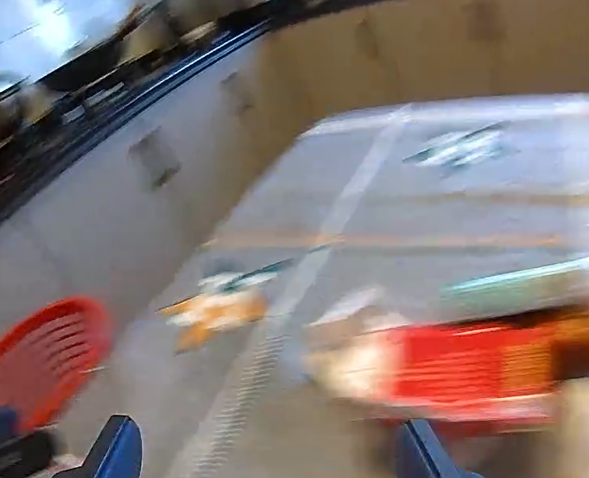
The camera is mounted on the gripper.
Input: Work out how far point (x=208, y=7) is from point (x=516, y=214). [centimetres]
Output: My estimate is 165.0 centimetres.
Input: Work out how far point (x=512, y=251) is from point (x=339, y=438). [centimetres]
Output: My estimate is 17.6 centimetres.
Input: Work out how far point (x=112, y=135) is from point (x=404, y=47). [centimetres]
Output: My estimate is 95.7 centimetres.
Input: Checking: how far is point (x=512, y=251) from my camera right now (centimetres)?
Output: It's about 31.1 centimetres away.
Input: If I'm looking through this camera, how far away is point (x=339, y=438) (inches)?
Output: That's 9.3 inches.
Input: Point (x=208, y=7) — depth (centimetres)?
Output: The camera is 166.8 centimetres from point (x=208, y=7).
